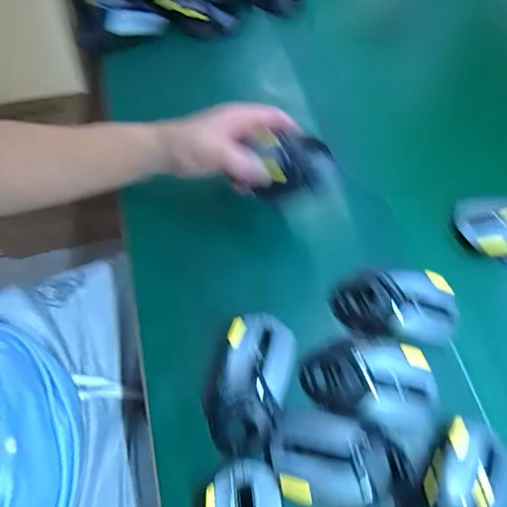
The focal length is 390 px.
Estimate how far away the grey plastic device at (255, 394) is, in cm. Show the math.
Opposite edges: (270, 314), (223, 455)
Physical span ≈ 13.3 cm
Apparent span = √((270 - 223)² + (455 - 314)²) = 149 px
Distance = focal length × physical span / apparent span = 390 × 13.3 / 149 = 34.8 cm
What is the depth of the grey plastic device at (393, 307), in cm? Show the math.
Opposite edges: (331, 291), (458, 313)
Physical span ≈ 12.7 cm
Apparent span = √((458 - 331)² + (313 - 291)²) = 129 px
Distance = focal length × physical span / apparent span = 390 × 12.7 / 129 = 38.4 cm
